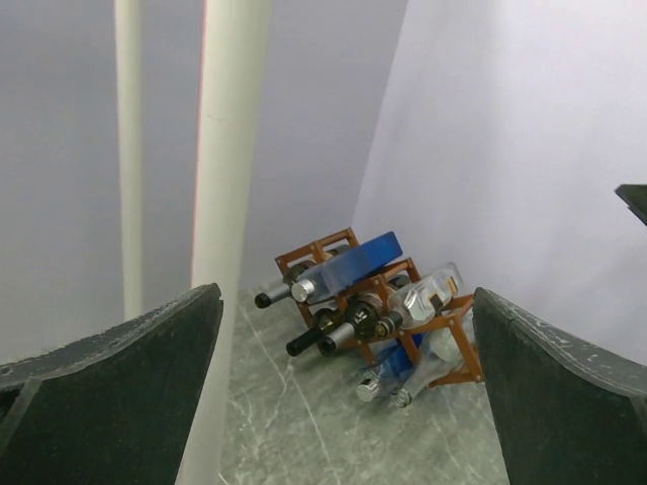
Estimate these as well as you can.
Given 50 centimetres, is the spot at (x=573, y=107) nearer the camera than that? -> no
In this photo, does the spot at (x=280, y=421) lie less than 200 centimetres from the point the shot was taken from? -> yes
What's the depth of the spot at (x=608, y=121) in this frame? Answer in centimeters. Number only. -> 76.5
